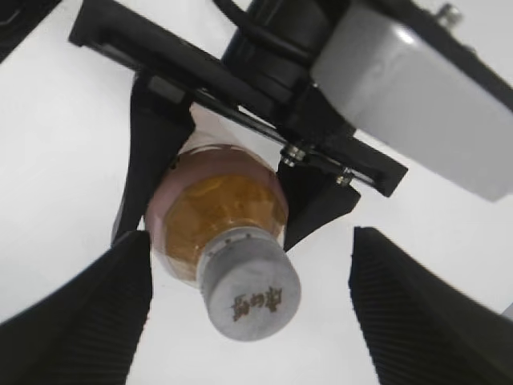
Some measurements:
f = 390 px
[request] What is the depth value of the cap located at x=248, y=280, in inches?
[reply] 4.5
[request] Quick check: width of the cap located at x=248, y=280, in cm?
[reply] 2.8
